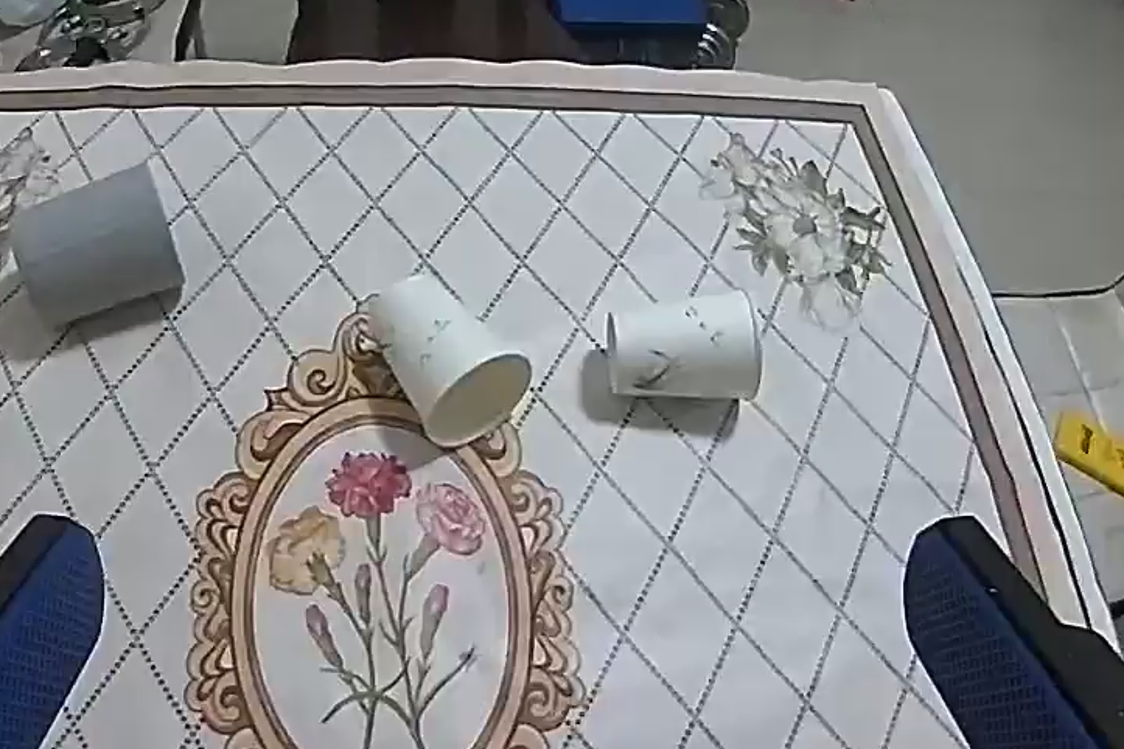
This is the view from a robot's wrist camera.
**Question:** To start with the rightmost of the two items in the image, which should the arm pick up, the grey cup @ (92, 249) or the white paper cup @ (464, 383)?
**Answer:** The white paper cup.

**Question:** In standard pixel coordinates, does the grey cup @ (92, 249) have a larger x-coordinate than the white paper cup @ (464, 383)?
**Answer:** No.

